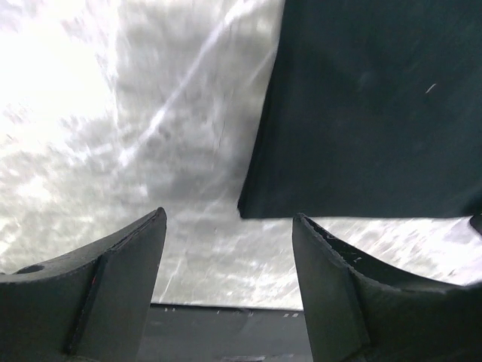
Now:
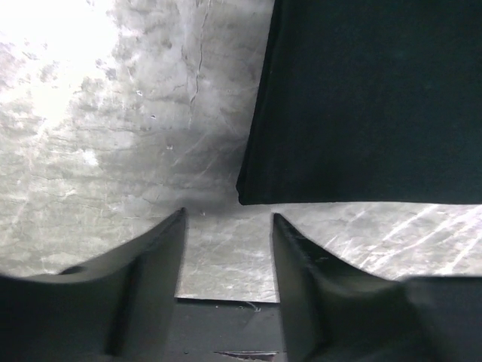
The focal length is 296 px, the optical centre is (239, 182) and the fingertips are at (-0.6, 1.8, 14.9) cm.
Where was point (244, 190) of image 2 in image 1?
[245, 212]
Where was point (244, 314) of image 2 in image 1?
[239, 319]
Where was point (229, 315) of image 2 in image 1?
[227, 320]
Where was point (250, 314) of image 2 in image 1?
[244, 319]
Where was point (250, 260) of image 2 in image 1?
[246, 269]
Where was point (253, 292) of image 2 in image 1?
[247, 298]
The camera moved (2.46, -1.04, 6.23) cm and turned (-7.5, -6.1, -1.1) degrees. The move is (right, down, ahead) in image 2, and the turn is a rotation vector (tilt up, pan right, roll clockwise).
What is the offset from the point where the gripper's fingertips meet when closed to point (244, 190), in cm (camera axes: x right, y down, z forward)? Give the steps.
Match in image 1: (245, 212)
Lens distortion: small
Corrected for the turn = (245, 212) rotated by (7.5, 6.1, 1.1) degrees = (276, 174)
Disparity in x = 276 - 244 = 32 px
Pixels from centre = 276 - 239 = 37 px
Depth = (focal length * move right - pixels from centre * move ahead) / disparity = (296 * 2.46 - 37 * 6.23) / 32 = (728.16 - 230.51) / 32 = 497.65 / 32 = 15.6 cm
Right of the camera = (x - centre x) * depth / focal length = (244 - 239) * 15.6 / 296 = 0.3 cm
Down from the camera = (y - centre y) * depth / focal length = (190 - 182) * 15.6 / 296 = 0.4 cm
From the fingertips = (right, down, depth) - fingertips = (0.3, 0.4, 15.6) - (-0.6, 1.8, 14.9) = (0.9, -1.4, 0.7) cm
If I closed now, would that point be between the fingertips? maybe
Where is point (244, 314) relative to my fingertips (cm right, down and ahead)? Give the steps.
Match in image 1: (239, 319)
Lens distortion: small
Corrected for the turn = (239, 319) rotated by (7.5, 6.1, 1.1) degrees = (268, 275)
Disparity in y = 275 - 314 = -39 px
Pixels from centre = 275 - 182 = 93 px
Depth = (focal length * move down - pixels from centre * move ahead) / disparity = (296 * (-1.04) - 93 * 6.23) / (-39) = (-307.84 - 579.39) / (-39) = -887.23 / (-39) = 22.7 cm
Right of the camera = (x - centre x) * depth / focal length = (244 - 239) * 22.7 / 296 = 0.4 cm
Down from the camera = (y - centre y) * depth / focal length = (314 - 182) * 22.7 / 296 = 10.1 cm
From the fingertips = (right, down, depth) - fingertips = (0.4, 10.1, 22.7) - (-0.6, 1.8, 14.9) = (1.0, 8.3, 7.8) cm
If I closed now, would that point be between the fingertips? no
